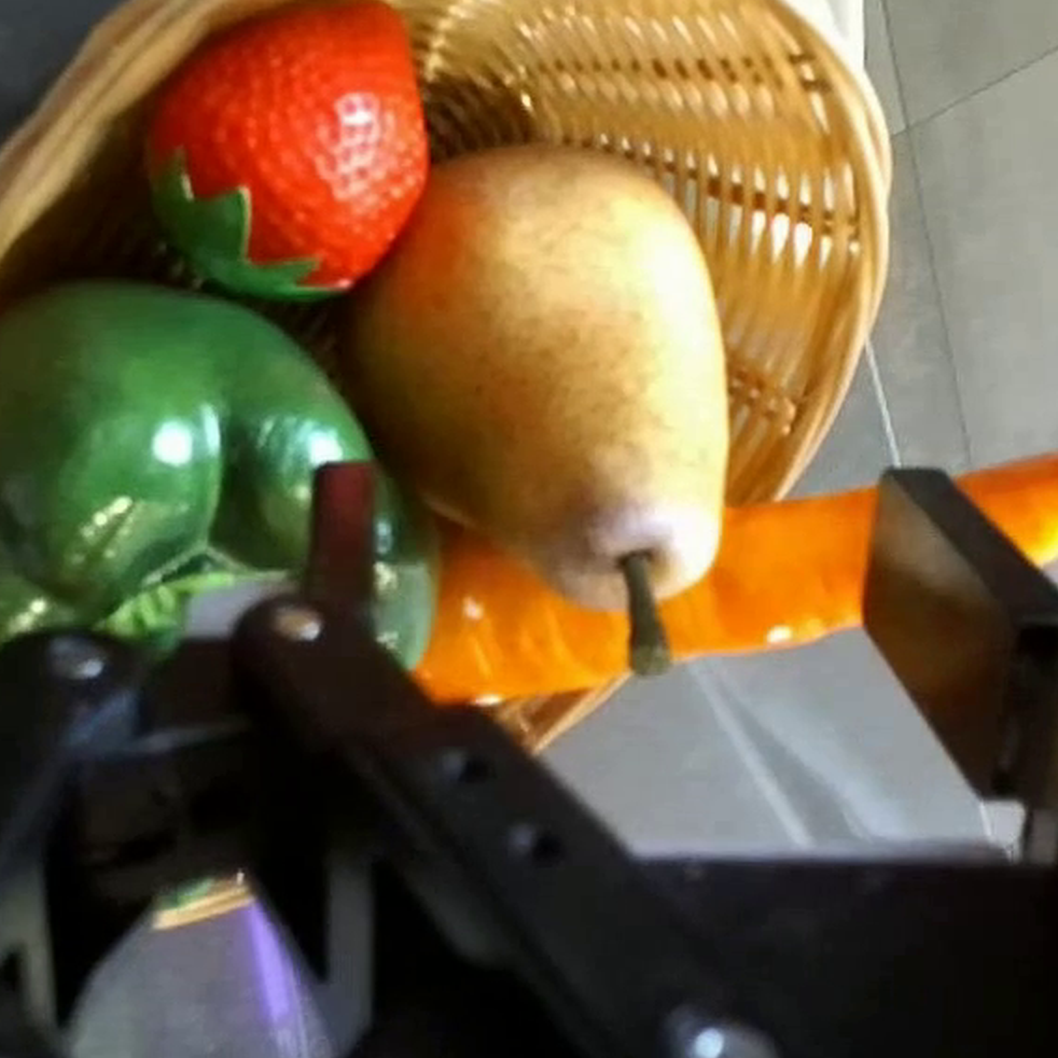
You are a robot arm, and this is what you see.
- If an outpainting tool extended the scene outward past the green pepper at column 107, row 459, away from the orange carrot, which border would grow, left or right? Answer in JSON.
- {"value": "left"}
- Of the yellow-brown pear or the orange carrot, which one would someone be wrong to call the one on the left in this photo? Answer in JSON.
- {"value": "the orange carrot"}
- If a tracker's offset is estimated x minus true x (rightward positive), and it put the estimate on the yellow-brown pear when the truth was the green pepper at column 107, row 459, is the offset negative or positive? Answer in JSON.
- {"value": "positive"}
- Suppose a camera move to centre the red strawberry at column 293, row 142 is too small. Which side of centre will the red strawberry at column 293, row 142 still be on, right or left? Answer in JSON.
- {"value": "left"}
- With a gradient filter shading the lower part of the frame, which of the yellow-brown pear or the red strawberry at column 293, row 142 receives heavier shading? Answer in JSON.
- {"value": "the yellow-brown pear"}
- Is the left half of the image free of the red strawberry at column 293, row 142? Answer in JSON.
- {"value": "no"}
